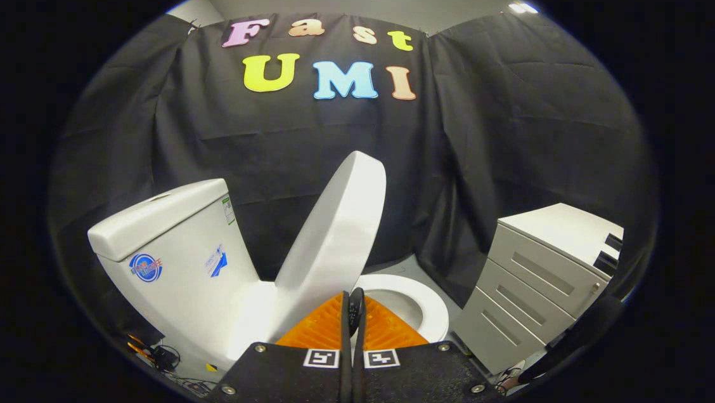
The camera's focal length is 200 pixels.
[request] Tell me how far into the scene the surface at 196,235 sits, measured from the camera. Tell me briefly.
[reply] Around 0.282 metres.
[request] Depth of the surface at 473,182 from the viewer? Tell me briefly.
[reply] Estimated at 1.010 metres.
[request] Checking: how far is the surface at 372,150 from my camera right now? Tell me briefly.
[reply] Roughly 1.140 metres from the viewpoint.
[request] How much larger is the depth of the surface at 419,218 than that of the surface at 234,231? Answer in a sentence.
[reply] The gap is 0.885 metres.
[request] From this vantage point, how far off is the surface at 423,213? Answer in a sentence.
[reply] I'd estimate 1.320 metres.
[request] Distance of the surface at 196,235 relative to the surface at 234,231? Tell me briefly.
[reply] Somewhere around 0.167 metres.
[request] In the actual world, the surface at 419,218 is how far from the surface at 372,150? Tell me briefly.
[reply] approx 0.605 metres
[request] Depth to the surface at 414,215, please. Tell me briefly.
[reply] Depth: 1.324 metres.
